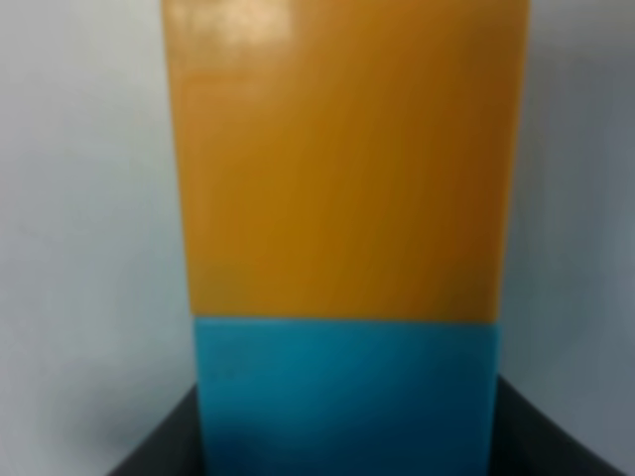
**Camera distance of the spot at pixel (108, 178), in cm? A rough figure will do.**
11 cm

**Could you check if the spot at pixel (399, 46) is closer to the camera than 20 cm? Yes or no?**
yes

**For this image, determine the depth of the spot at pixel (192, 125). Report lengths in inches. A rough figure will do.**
3 in

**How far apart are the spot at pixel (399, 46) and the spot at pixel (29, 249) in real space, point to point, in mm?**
79 mm

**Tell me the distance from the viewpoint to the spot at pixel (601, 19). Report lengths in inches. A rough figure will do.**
4 in

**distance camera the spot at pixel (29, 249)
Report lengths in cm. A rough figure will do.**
12 cm

